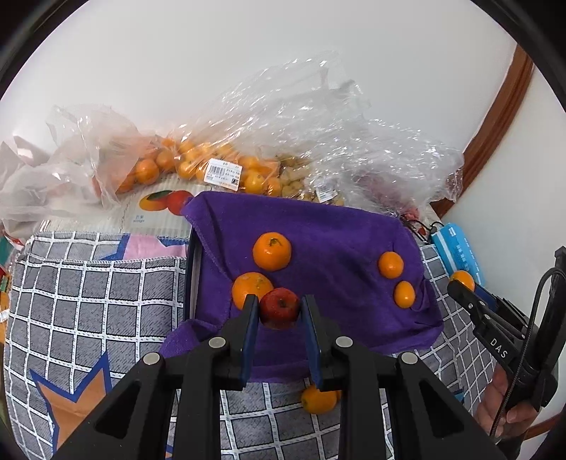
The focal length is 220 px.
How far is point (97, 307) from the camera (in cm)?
16.5
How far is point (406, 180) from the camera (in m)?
0.29
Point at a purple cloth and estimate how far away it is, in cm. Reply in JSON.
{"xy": [339, 245], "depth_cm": 30.0}
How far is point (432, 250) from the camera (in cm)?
35.6
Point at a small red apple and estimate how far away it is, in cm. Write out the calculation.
Pixel: (279, 305)
Opposite edges: (279, 287), (279, 329)
Size in the image = 329 − 287 = 42 px
True size ≈ 2.3 cm
Distance = focal length × true size ÷ size in the image = 220 × 2.3 ÷ 42 = 12.0 cm
